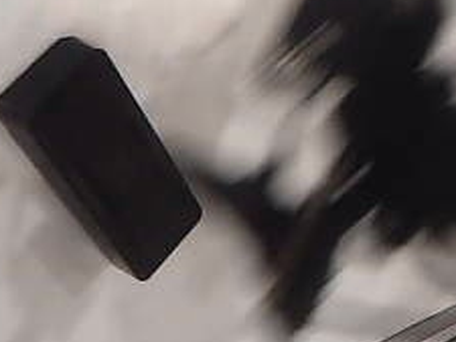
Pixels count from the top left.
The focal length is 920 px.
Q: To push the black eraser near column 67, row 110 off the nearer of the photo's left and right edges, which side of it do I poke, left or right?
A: right
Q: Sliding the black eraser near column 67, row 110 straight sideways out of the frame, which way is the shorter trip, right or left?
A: left
